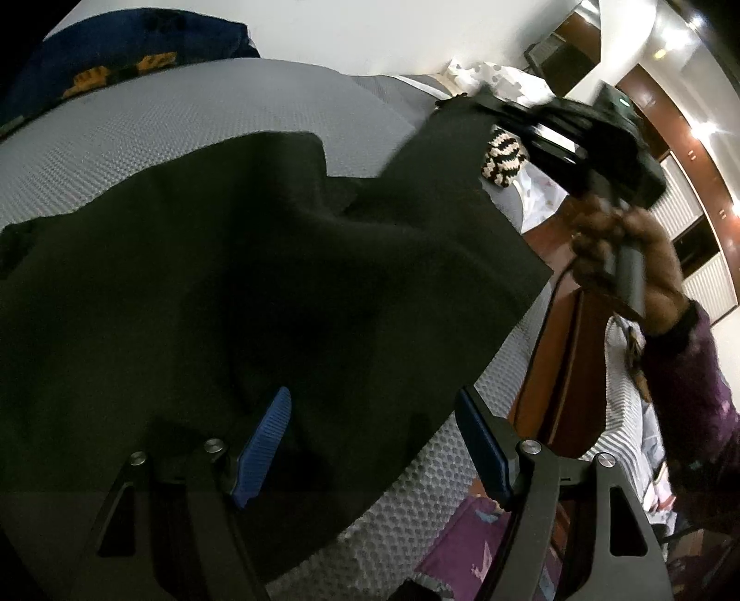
Does the grey textured bed near (195,110) lie farther from the camera than pixel (502,139)? (yes/no) no
How far back from the lens is pixel (338,171)? 238 mm
i need the depth for pixel (365,327) 150 mm
I need the actual distance from the grey textured bed near (195,110) to pixel (182,351), not the on-screen one. 252 mm
camera to pixel (348,199) distance pls 197 mm
So how far away from us is pixel (422,390) in this picture? 152 mm
